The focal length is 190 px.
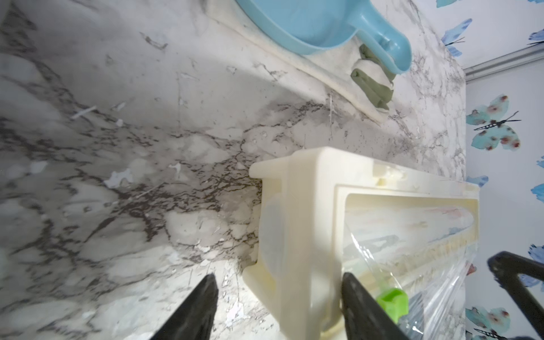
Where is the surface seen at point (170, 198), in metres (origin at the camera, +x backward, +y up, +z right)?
(-0.120, -0.015, -0.066)

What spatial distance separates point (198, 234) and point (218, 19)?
0.464 feet

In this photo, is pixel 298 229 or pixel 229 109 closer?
pixel 298 229

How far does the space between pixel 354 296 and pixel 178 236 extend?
10.5 cm

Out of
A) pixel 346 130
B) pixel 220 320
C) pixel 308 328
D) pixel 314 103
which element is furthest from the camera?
pixel 346 130

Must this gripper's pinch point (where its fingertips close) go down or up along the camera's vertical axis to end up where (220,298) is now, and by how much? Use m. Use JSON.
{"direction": "down", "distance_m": 0.034}

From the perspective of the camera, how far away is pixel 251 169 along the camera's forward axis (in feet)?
0.485

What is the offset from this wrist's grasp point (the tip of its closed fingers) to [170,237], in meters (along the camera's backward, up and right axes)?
(-0.025, 0.013, -0.066)

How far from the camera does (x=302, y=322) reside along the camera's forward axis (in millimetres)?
78

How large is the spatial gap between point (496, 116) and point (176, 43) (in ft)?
2.619

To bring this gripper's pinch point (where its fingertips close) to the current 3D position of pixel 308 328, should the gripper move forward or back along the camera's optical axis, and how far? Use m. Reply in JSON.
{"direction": "back", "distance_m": 0.018}

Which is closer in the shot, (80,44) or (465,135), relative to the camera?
(80,44)

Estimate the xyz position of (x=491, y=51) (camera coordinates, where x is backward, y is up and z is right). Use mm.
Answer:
(-500, 302, 571)

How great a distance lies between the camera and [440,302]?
415 millimetres

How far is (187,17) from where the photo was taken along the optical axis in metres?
0.126

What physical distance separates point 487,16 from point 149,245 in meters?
0.695

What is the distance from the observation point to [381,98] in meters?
0.252

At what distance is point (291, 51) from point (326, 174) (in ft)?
0.438

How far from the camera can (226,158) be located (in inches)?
5.57

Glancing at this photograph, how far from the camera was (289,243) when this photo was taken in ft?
0.280

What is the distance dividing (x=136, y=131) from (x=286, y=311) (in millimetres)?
120

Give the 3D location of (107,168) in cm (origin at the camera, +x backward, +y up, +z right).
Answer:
(-10.3, 0.3, -9.1)

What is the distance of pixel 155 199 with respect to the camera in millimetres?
116

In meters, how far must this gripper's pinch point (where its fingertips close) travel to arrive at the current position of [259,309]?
0.083

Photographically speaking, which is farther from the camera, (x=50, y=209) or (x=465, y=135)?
(x=465, y=135)

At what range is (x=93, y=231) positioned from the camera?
10.0 cm

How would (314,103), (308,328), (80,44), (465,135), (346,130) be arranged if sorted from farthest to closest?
(465,135), (346,130), (314,103), (80,44), (308,328)
